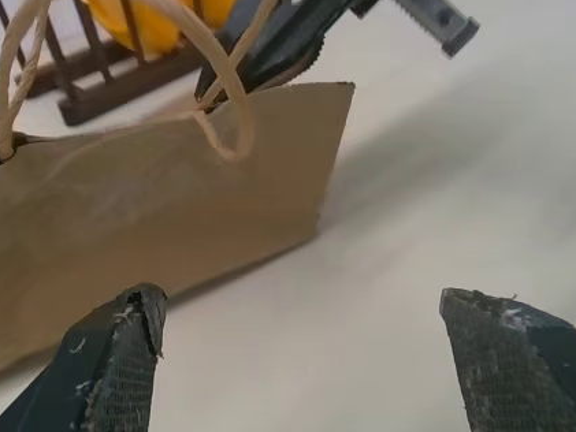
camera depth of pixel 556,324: 3.1 in
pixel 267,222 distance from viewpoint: 10.8 in
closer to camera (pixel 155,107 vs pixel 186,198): Pixel 186,198
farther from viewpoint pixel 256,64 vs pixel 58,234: Pixel 256,64
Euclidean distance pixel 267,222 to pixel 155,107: 9.7 in
